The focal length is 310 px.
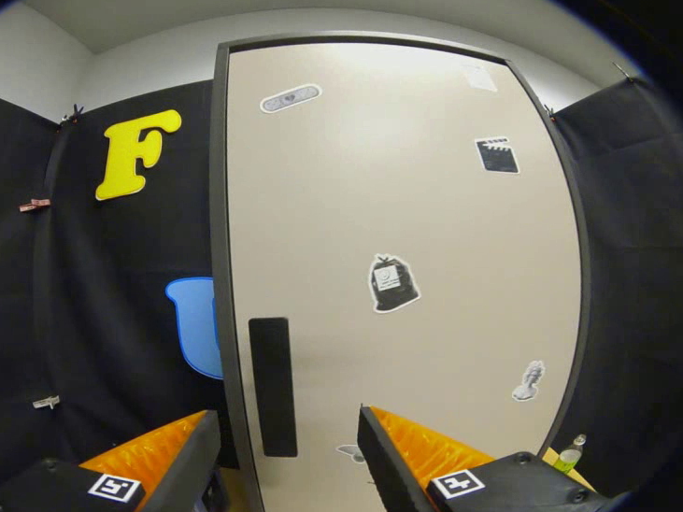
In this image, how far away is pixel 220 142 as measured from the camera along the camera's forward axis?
256mm

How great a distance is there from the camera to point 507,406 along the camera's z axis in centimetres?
24.1

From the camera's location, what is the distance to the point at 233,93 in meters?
0.261

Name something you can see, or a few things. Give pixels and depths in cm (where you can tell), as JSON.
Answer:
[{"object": "door", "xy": [392, 220], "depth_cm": 25.3}, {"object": "shoe cabinet", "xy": [220, 220], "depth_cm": 24.9}, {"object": "small greenish bottle", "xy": [571, 454]}, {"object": "dark box", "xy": [208, 507]}]

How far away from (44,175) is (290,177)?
1042 millimetres

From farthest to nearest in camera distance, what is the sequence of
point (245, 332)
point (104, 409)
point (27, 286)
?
1. point (104, 409)
2. point (27, 286)
3. point (245, 332)

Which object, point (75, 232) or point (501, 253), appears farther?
point (75, 232)

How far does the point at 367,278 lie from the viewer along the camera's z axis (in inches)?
9.80

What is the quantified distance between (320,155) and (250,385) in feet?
0.789

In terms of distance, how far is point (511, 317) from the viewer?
248 millimetres

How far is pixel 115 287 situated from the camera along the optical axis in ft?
2.364

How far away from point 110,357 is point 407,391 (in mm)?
907

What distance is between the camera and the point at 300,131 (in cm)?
25.8

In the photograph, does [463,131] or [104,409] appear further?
[104,409]

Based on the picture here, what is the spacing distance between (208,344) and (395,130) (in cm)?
71.3

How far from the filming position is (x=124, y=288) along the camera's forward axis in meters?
0.724

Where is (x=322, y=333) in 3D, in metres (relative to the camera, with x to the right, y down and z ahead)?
(-0.014, 0.072, 0.245)

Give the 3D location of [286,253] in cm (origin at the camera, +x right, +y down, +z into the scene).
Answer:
(-4.5, -0.3, 24.9)
